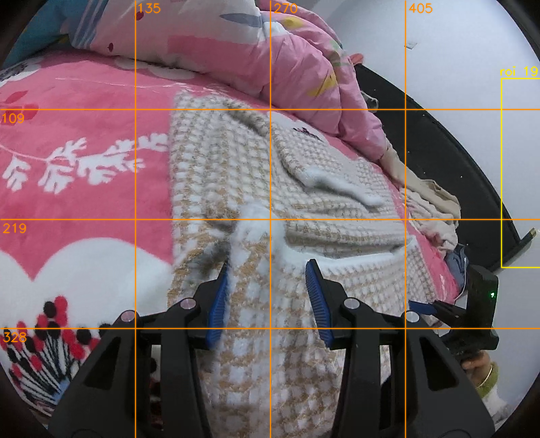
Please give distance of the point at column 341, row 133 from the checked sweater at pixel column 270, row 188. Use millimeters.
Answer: My estimate is 510 mm.
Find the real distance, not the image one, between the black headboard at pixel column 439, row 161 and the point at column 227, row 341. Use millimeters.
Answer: It's about 1135 mm.
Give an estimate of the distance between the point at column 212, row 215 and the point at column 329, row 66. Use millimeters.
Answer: 521 mm
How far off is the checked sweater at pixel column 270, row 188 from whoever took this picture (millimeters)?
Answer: Maybe 180 mm.
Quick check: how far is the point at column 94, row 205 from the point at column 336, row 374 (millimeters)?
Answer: Best guess: 212 mm.
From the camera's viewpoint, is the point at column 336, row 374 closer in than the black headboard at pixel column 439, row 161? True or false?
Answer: true
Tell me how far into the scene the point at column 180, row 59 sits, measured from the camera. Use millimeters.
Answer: The camera is 305 mm from the point at column 180, row 59.
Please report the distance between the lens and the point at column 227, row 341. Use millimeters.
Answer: Its depth is about 81 mm.
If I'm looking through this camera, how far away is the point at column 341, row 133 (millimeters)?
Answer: That's 579 mm.
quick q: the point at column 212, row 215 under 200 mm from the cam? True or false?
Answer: true
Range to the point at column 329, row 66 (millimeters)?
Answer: 425 mm from the camera.
